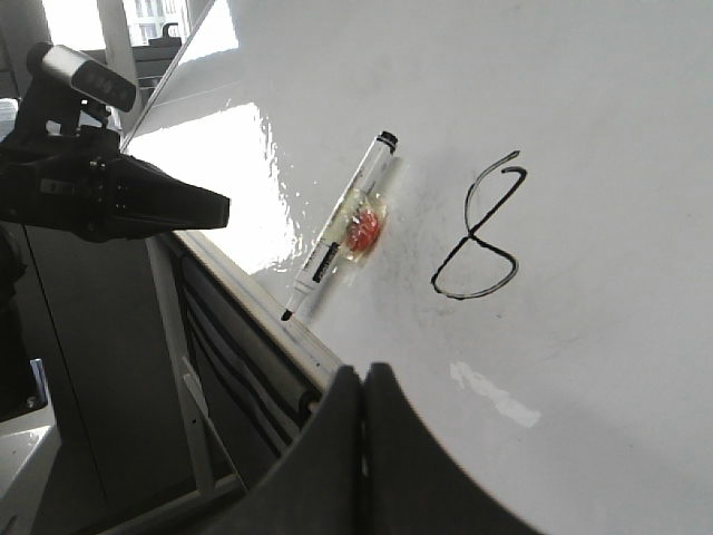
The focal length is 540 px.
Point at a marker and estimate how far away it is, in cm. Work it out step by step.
Pixel: (372, 167)
Endpoints: (285, 320), (391, 135)
Span in pixels = √((391 - 285)² + (320 - 135)²) = 213 px
True span ≈ 14.9 cm
Distance from the camera = focal length · true span / span in pixels = 540 · 14.9 / 213 = 37.8 cm
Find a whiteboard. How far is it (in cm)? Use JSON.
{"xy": [560, 383], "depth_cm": 23.4}
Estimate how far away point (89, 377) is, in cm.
103.0
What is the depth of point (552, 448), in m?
0.225
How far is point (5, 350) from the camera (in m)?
0.448
